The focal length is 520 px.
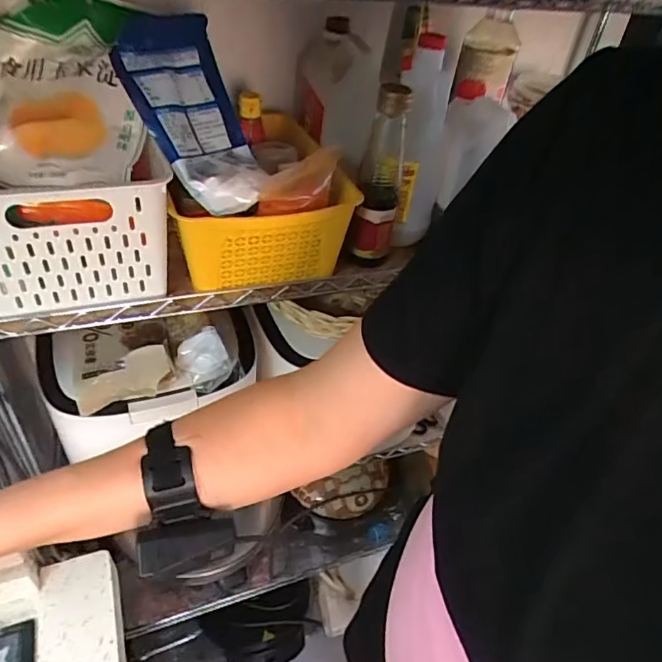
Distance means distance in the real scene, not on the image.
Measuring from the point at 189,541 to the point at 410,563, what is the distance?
0.194m

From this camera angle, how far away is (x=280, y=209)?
505mm

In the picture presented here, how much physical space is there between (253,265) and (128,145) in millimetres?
166

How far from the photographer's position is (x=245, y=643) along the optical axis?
45.06 inches

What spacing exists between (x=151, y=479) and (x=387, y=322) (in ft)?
0.669

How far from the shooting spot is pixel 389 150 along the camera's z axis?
54.7cm

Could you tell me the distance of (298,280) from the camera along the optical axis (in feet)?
1.839

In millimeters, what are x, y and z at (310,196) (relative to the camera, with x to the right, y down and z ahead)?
(-19, -130, 500)

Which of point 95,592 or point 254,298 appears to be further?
point 95,592

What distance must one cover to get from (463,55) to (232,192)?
391mm

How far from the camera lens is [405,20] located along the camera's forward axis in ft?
2.256

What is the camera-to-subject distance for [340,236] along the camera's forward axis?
0.541 m

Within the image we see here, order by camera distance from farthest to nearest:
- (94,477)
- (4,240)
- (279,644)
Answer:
(279,644)
(4,240)
(94,477)

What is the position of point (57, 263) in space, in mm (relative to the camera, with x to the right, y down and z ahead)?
(-237, -58, 450)

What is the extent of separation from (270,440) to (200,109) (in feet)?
1.069

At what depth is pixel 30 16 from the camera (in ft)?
1.757

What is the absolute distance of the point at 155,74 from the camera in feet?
1.512

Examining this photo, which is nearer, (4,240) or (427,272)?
(427,272)

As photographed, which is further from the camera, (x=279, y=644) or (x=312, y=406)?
(x=279, y=644)

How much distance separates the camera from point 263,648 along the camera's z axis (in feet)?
3.766

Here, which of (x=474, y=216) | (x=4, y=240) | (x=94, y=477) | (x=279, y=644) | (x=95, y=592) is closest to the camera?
(x=474, y=216)

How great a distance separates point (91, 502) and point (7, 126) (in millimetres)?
358

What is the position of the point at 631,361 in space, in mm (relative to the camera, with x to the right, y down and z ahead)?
(187, 19, 324)
